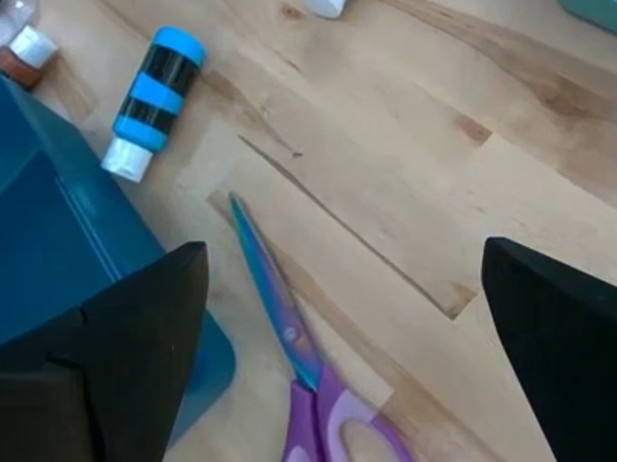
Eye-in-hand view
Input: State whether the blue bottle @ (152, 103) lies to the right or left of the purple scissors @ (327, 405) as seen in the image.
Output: left
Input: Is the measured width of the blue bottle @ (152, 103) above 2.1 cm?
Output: yes
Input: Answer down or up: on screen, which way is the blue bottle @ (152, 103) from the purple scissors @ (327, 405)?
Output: up
